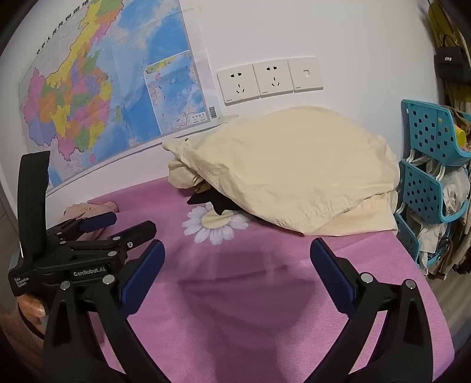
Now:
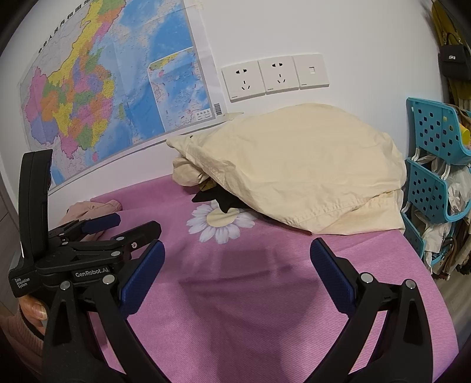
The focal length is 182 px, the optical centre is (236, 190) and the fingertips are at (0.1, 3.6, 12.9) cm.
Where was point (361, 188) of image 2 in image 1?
[354, 190]
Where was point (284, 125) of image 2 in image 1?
[277, 128]
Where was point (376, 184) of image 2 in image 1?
[369, 186]
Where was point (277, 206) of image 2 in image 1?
[270, 208]
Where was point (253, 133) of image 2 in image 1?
[247, 136]
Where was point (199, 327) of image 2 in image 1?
[194, 325]
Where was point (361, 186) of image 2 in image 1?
[354, 188]
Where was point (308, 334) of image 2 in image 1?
[300, 333]
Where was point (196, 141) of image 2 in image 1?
[191, 144]
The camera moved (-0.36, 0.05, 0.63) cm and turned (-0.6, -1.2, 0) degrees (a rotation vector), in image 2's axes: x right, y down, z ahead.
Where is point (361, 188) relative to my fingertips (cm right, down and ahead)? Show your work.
Same point in image 1: (354, 190)
Lens distortion: too large to triangulate
Estimated depth ≈ 21.5 cm
Right of the camera ≈ 18.0 cm
Down from the camera ≈ -0.4 cm
Offset = (right, down, depth) − fingertips = (18.0, -0.4, 21.5) − (0.1, 3.6, 12.9) = (17.9, -4.0, 8.6) cm
Is that point where the fingertips would close? no
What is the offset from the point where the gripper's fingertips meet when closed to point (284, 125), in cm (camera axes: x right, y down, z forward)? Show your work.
Same point in image 1: (277, 128)
Lens distortion: small
Corrected for the turn = (277, 128) rotated by (0.6, 1.2, 0) degrees = (281, 126)
Parallax in x = 281 − 284 = -3 px, too small to triangulate
Estimated depth ≈ 29.8 cm
Right of the camera ≈ 8.5 cm
Down from the camera ≈ -11.5 cm
Offset = (right, down, depth) − fingertips = (8.5, -11.5, 29.8) − (0.1, 3.6, 12.9) = (8.4, -15.1, 16.9) cm
Is that point where the fingertips would close? no
